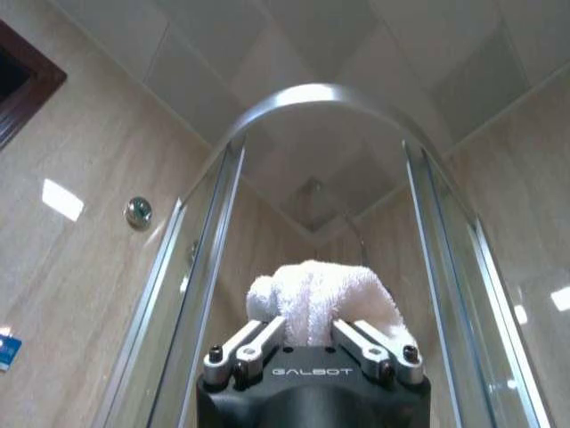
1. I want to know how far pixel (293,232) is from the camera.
approx. 5.9 ft
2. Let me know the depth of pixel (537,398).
approx. 2.5 ft
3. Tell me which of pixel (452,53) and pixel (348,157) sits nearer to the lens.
pixel (452,53)
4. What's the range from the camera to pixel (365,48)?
approx. 3.9 ft
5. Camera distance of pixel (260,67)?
approx. 4.2 ft
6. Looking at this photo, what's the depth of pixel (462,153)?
approx. 4.3 ft
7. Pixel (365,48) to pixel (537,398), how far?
approx. 3.4 ft
